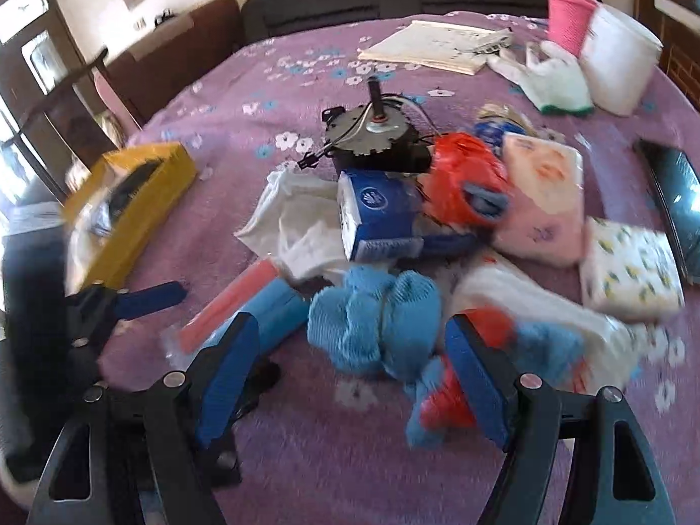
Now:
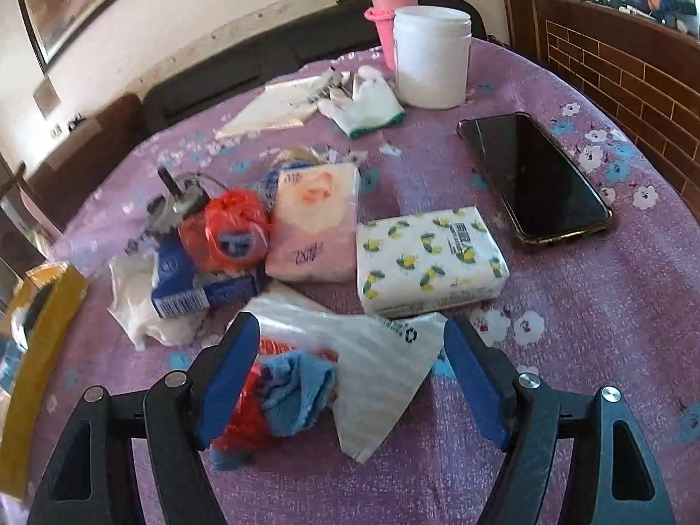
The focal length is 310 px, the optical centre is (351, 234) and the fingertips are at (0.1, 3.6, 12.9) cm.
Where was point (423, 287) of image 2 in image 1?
[641, 299]
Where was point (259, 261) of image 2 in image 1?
[491, 225]
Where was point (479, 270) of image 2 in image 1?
[671, 296]
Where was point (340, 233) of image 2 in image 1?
[575, 222]
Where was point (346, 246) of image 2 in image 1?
[578, 237]
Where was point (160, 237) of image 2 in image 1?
[352, 158]
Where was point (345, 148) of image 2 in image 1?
[540, 122]
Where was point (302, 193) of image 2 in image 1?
[536, 165]
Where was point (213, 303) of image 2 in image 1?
[420, 255]
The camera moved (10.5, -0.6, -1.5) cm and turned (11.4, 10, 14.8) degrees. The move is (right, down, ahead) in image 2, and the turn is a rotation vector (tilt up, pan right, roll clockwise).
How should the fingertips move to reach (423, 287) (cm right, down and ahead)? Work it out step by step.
Same point in image 1: (641, 299)
Lens distortion: too large to triangulate
Estimated depth ≈ 14.1 cm
Right of the camera ≈ 3.4 cm
Down from the camera ≈ 2.5 cm
From the fingertips = (right, down, depth) - fingertips = (3.4, 2.5, 14.1) - (0.1, 3.6, 12.9) = (3.3, -1.1, 1.2) cm
Between the fingers? maybe
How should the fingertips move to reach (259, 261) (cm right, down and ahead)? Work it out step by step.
Same point in image 1: (491, 225)
Lens distortion: small
With the camera's turn undone = (491, 225) rotated by (-11.4, -10, -14.8) degrees = (432, 258)
Disparity in x = 432 - 259 = 173 px
Pixels from centre = 432 - 351 = 81 px
Depth = (focal length * move right - pixels from centre * move ahead) / disparity = (310 * 10.5 - 81 * (-1.5)) / 173 = (3255 - (-121.5)) / 173 = 3376.5 / 173 = 19.5 cm
Right of the camera ≈ -5.9 cm
Down from the camera ≈ 1.8 cm
From the fingertips = (right, down, depth) - fingertips = (-5.9, 1.8, 19.5) - (0.1, 3.6, 12.9) = (-6.0, -1.8, 6.6) cm
Between the fingers? no
